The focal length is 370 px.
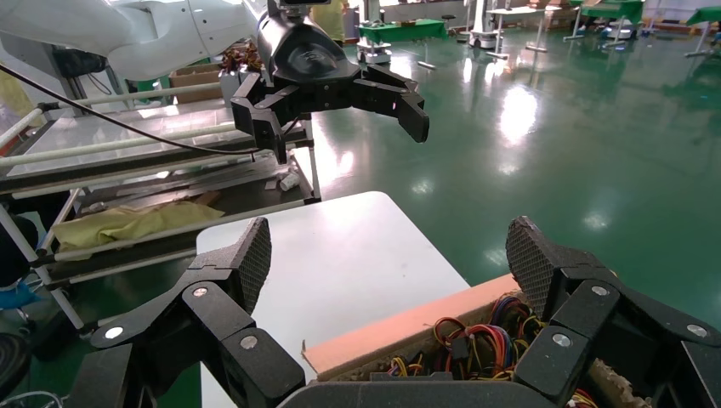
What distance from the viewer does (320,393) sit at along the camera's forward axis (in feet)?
0.21

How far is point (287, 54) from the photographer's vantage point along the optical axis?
33.7cm

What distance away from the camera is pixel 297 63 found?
0.34 metres

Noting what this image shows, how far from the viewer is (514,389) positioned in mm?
65
